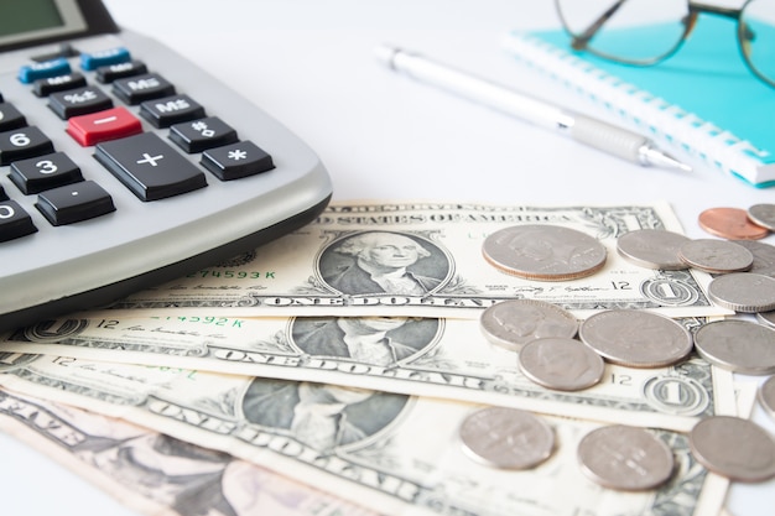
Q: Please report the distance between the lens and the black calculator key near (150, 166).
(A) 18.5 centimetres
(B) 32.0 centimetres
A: B
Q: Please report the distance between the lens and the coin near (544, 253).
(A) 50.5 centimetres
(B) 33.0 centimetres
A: B
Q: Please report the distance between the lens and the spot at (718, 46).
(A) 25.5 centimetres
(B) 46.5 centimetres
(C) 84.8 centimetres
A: B
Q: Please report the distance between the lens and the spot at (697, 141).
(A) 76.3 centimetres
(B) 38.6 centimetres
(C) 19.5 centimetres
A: B
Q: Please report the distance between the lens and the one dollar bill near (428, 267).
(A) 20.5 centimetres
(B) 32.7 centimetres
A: B
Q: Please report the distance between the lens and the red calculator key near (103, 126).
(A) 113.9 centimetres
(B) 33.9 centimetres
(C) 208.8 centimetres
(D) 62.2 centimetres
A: B
